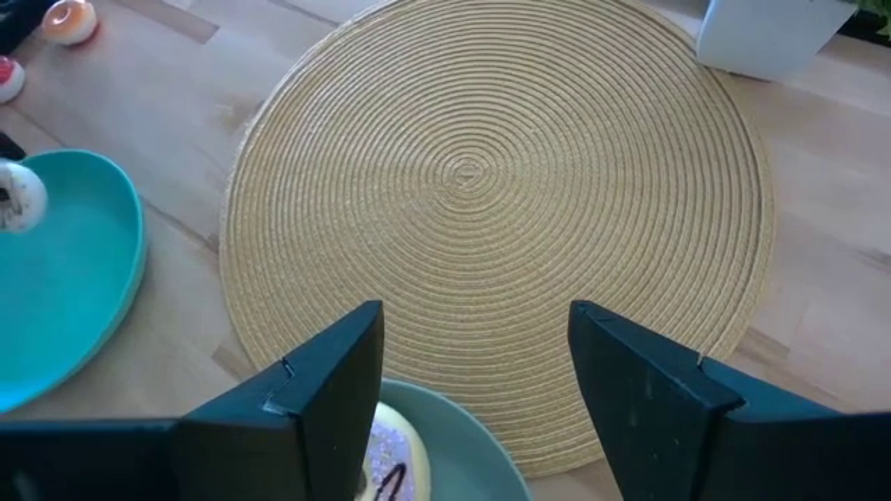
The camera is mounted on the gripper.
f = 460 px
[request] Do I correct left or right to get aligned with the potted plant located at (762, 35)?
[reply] Right
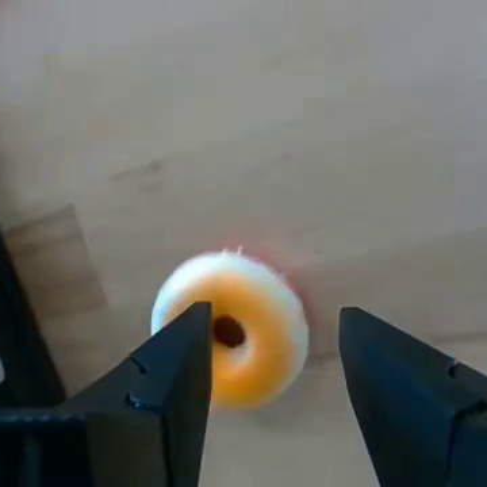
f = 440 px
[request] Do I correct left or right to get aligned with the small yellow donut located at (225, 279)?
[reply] Left
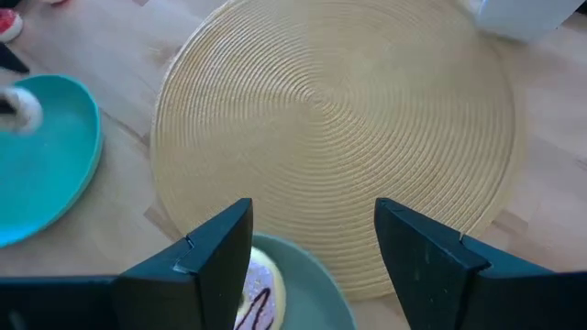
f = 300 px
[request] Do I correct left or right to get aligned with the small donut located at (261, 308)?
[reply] Left
